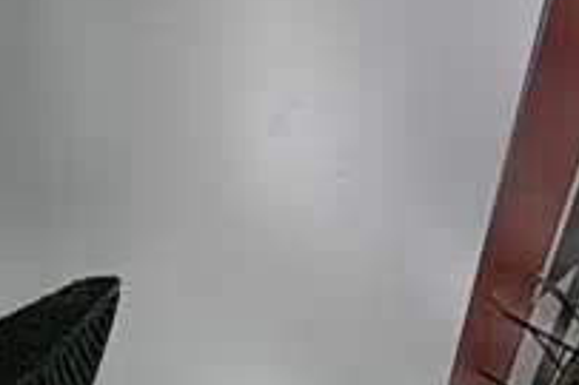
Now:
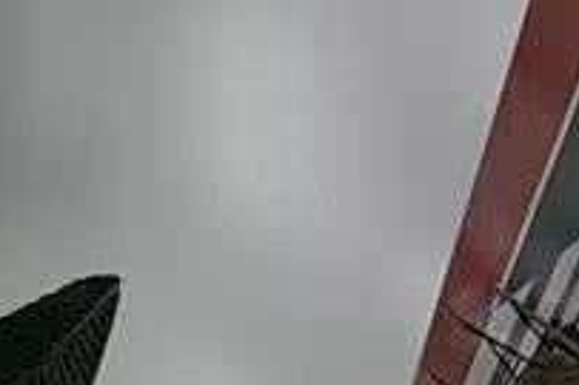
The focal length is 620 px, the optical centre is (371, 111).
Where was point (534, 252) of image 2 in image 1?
[575, 240]
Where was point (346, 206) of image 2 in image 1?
[363, 182]
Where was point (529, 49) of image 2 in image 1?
[560, 32]
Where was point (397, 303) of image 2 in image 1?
[428, 288]
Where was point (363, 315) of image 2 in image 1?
[391, 301]
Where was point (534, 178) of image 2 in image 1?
[572, 164]
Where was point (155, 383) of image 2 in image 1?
[164, 375]
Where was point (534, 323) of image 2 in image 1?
out of view
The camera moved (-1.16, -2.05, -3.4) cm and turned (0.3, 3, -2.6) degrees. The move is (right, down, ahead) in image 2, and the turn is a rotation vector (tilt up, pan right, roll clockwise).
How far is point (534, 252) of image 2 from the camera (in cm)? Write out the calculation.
Same point in image 1: (575, 240)
Lens distortion: small
Corrected for the turn = (575, 240) rotated by (-0.3, -3, 2.6) degrees = (534, 250)
Parallax in y = 250 - 252 = -2 px, too small to triangulate
Depth by eye ≈ 407.8 cm
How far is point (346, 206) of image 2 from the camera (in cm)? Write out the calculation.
Same point in image 1: (363, 182)
Lens distortion: small
Corrected for the turn = (363, 182) rotated by (-0.3, -3, 2.6) degrees = (327, 184)
Parallax in y = 184 - 206 = -22 px
Pixels from centre = 184 - 111 = 73 px
Depth = (focal length · move down - pixels from centre · move ahead) / parallax = (620 · (-2.05) - 73 · (-3.4)) / (-22) = (-1271 - (-248.2)) / (-22) = -1022.8 / (-22) = 46.5 cm
